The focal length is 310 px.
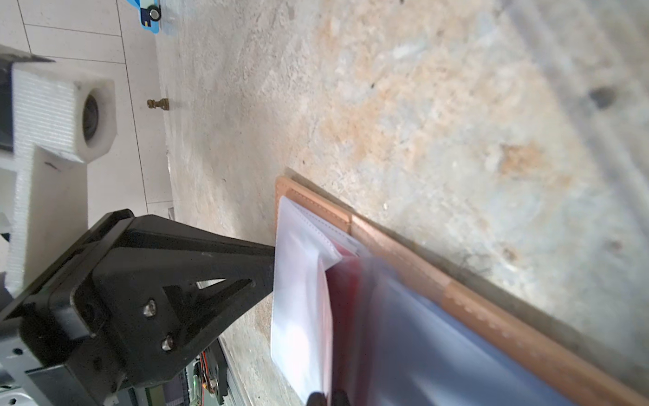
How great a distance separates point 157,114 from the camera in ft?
1.98

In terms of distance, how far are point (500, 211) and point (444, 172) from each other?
17 mm

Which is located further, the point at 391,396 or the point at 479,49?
the point at 391,396

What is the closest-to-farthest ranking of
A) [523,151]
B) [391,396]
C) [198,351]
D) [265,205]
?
[523,151] → [391,396] → [198,351] → [265,205]

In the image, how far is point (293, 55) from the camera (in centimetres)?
14.1

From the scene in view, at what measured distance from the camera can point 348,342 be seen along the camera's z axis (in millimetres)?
120

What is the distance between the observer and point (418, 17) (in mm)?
84

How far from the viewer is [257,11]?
0.548ft

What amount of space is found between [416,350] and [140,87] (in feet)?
2.14

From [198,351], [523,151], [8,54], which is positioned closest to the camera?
[523,151]

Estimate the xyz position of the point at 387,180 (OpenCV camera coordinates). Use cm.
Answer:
(2.0, -0.6, 9.8)

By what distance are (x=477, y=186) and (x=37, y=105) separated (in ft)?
0.49

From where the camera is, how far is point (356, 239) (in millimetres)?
115

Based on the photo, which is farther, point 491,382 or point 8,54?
point 8,54

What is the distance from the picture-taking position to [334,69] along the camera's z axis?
11.6cm

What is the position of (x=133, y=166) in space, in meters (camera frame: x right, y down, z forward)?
(-0.369, -0.064, 0.608)

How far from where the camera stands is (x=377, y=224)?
10.4 centimetres

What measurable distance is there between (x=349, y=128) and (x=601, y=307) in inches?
3.22

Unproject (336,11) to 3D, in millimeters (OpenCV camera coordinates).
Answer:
(4, -60, 112)

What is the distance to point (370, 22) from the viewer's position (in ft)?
0.32

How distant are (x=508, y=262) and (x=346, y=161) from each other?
63 millimetres

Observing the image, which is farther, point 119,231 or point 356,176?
point 119,231
